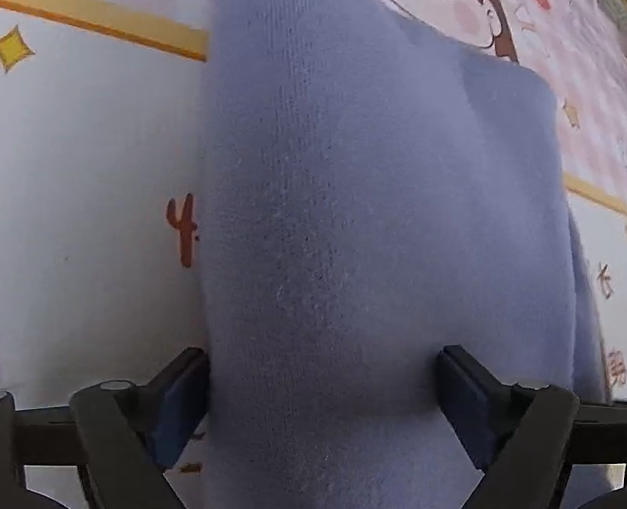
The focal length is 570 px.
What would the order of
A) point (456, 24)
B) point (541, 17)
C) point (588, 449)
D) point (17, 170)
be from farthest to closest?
point (541, 17) > point (456, 24) > point (17, 170) > point (588, 449)

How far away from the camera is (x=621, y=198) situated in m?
0.436

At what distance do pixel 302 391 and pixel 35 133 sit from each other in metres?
0.103

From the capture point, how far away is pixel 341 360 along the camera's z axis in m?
0.137

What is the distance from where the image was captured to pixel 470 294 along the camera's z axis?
0.552 feet

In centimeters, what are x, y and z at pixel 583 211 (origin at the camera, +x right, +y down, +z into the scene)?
(19.1, -2.8, 37.1)

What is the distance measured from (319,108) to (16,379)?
107 mm

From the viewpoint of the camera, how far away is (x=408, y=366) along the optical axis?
0.145 m

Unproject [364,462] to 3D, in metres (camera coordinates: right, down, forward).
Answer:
(0.012, 0.050, 0.130)

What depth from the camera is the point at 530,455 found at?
0.077 m

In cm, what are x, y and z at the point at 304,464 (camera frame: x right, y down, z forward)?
(-0.2, 4.8, 12.4)

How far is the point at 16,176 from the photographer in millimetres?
141

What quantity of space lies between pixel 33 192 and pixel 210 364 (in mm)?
68

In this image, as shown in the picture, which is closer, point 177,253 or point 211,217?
point 211,217

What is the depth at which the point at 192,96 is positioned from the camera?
7.38 inches

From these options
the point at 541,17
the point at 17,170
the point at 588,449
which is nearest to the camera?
the point at 588,449

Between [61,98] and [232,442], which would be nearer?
[232,442]

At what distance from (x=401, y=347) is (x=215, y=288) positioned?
0.165 ft

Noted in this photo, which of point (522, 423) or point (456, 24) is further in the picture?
point (456, 24)

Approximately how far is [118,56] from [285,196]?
83mm

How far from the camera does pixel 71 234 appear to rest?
0.485 ft

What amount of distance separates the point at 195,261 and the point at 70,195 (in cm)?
4.3

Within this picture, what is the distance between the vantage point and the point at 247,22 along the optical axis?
0.150m
